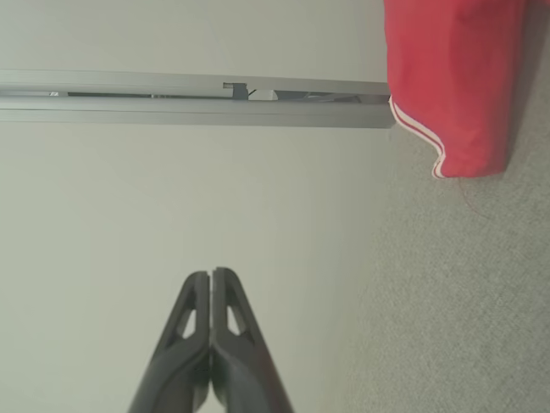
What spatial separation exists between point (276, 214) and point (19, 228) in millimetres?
452

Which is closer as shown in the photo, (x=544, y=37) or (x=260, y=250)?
(x=544, y=37)

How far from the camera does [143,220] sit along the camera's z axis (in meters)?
0.699

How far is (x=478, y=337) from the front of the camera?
231mm

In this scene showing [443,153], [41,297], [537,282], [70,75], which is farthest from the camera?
[41,297]

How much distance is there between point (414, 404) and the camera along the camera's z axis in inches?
11.22

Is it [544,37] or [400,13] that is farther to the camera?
[400,13]

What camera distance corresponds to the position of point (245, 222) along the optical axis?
725 mm

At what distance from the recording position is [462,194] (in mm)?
259

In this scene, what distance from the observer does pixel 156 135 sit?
640 mm

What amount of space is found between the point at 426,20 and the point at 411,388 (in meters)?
0.228

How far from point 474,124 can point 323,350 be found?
743 mm

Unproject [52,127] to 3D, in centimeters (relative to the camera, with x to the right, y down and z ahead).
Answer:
(-34.2, -12.4, 61.1)

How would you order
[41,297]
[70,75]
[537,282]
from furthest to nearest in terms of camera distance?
[41,297], [70,75], [537,282]

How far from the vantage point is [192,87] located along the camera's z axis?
2.048 feet

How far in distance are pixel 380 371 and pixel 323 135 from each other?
40.6 centimetres

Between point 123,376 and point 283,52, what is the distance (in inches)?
28.20

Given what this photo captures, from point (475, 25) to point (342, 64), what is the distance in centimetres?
45.4

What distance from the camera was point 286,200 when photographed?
71.4 centimetres

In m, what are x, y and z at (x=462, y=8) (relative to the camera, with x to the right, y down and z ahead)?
(0.079, -0.084, 0.200)

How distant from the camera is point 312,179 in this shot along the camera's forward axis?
0.703 m

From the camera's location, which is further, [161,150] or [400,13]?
[161,150]

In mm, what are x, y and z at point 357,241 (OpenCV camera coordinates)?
(141, 63, 761)
